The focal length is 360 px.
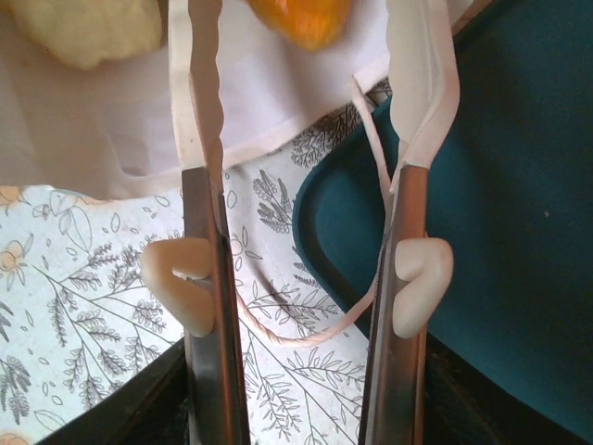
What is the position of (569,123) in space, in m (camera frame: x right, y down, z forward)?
(0.124, -0.047, 0.163)

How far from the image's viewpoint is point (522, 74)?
0.166 meters

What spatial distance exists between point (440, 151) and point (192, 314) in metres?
0.142

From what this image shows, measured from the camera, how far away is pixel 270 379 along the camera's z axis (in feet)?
0.575

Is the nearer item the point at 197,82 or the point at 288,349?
the point at 197,82

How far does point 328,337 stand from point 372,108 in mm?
113

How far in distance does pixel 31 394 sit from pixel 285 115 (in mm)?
196

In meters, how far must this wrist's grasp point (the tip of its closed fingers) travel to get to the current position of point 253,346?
0.089

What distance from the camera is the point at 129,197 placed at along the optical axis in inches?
7.30

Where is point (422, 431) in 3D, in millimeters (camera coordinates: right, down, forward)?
(24, 39, 68)

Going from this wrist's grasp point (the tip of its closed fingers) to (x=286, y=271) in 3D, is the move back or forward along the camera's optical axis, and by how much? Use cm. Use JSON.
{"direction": "forward", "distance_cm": 8.1}

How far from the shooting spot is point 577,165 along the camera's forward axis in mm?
162

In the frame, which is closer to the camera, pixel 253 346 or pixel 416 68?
pixel 416 68

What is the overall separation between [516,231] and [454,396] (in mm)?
127

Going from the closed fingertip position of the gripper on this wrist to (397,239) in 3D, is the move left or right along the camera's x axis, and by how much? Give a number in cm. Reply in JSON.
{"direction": "right", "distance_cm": 1.9}

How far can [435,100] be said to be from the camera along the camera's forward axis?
0.286 ft

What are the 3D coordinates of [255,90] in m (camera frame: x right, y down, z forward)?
(-0.022, -0.069, 0.183)

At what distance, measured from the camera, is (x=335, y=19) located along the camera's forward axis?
0.479 ft

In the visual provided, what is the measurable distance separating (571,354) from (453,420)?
5.65 inches

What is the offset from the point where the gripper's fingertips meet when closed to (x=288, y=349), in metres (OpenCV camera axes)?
(-0.007, 0.028, 0.079)

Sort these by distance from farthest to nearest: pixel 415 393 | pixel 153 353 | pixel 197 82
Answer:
pixel 153 353
pixel 197 82
pixel 415 393

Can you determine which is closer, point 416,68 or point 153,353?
point 416,68

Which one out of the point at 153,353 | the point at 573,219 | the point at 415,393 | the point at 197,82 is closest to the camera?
the point at 415,393

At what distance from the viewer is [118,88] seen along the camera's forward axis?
181mm

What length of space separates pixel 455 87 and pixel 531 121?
10.4 cm

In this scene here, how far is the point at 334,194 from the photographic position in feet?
0.566

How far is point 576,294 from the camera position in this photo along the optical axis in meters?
0.159
